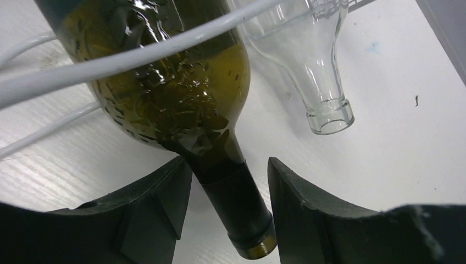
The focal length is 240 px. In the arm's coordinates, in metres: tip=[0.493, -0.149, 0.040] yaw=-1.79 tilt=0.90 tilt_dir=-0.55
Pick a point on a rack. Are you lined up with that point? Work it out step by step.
Rack: at (110, 60)
Going straight down, the gripper lands at: (228, 161)
Gap right in the image ≈ -0.060 m
Gap up in the image ≈ 0.046 m
Image right, in the arm's axes = (cos(yaw), sin(yaw)) = (cos(-1.79), sin(-1.79)) = (-0.217, -0.976)
Image up, in the arm's axes = (-sin(yaw), cos(yaw)) = (0.976, -0.217)
Move = gap right × image right + gap up × image up = -0.060 × (-0.217, -0.976) + 0.046 × (0.976, -0.217) = (0.058, 0.049) m
New position = tip + move = (0.493, -0.149) + (0.058, 0.049) = (0.551, -0.100) m
Length of the move = √(0.058² + 0.049²) = 0.076 m
Lined up (within 0.02 m)? 0.076 ≥ 0.02, so no
